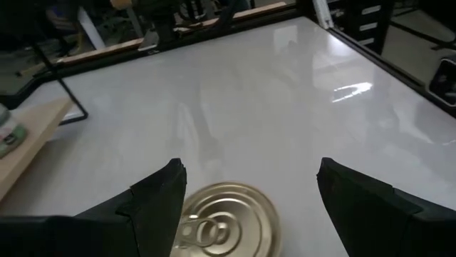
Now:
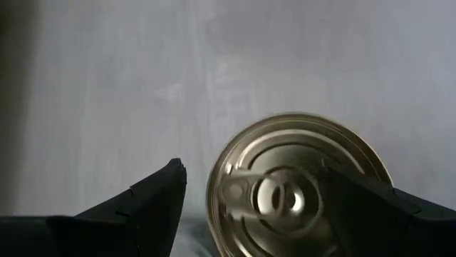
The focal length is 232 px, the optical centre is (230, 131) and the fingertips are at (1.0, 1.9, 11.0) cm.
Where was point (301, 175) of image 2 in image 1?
[229, 219]
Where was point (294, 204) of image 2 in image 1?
[223, 235]
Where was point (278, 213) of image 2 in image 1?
[212, 242]
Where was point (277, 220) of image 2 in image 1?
[211, 246]
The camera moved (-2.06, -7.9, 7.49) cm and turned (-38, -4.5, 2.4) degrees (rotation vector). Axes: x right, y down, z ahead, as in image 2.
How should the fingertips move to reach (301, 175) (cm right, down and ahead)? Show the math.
Same point in image 1: (229, 219)
Lens distortion: small
With the camera's turn undone = (229, 219) rotated by (38, 4.5, -2.4) degrees = (248, 59)
Disparity in y = 59 - 175 = -116 px
Pixels from centre = 59 - 131 = -72 px
Depth = (focal length * move down - pixels from centre * move ahead) / disparity = (232 * (-7.9) - (-72) * 7.49) / (-116) = (-1832.8 - (-539.28)) / (-116) = -1293.52 / (-116) = 11.2 cm
Right of the camera = (x - centre x) * depth / focal length = (301 - 230) * 11.2 / 232 = 3.4 cm
Down from the camera = (y - centre y) * depth / focal length = (175 - 131) * 11.2 / 232 = 2.1 cm
From the fingertips = (right, down, depth) - fingertips = (3.4, 2.1, 11.2) - (1.0, 1.9, 11.0) = (2.4, 0.2, 0.2) cm
Between the fingers? maybe
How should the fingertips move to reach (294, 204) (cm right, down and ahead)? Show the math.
Same point in image 1: (223, 235)
Lens distortion: small
With the camera's turn undone = (223, 235) rotated by (38, 4.5, -2.4) degrees = (243, 74)
Disparity in y = 74 - 204 = -130 px
Pixels from centre = 74 - 131 = -57 px
Depth = (focal length * move down - pixels from centre * move ahead) / disparity = (232 * (-7.9) - (-57) * 7.49) / (-130) = (-1832.8 - (-426.93)) / (-130) = -1405.87 / (-130) = 10.8 cm
Right of the camera = (x - centre x) * depth / focal length = (294 - 230) * 10.8 / 232 = 3.0 cm
Down from the camera = (y - centre y) * depth / focal length = (204 - 131) * 10.8 / 232 = 3.4 cm
From the fingertips = (right, down, depth) - fingertips = (3.0, 3.4, 10.8) - (1.0, 1.9, 11.0) = (2.0, 1.5, -0.2) cm
Between the fingers? maybe
